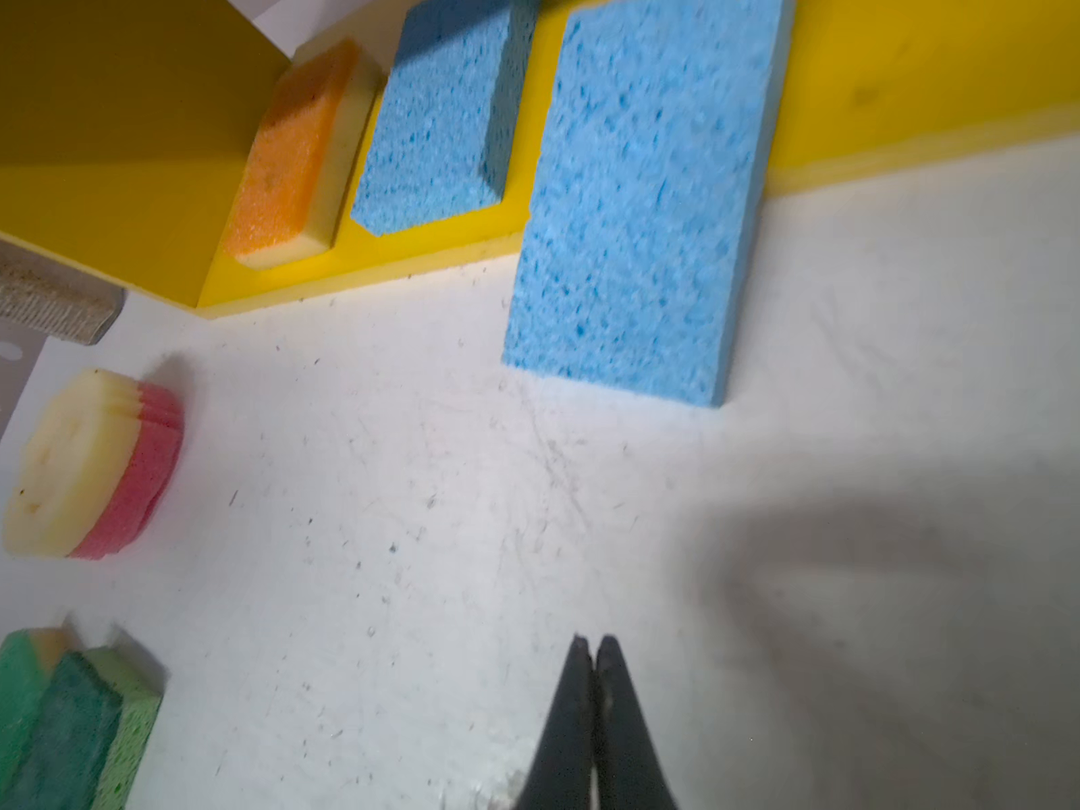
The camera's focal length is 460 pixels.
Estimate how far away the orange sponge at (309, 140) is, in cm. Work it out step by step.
Real size ≈ 12.4 cm
Opposite edges: (268, 269), (343, 39)
Size in pixels = sqrt((343 - 268)^2 + (269 - 39)^2) = 242 px
Distance = focal length * real size / size in pixels = 460 * 12.4 / 242 = 23.6 cm
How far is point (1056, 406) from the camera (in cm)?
10.1
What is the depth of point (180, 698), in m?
0.21
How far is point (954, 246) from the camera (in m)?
0.12
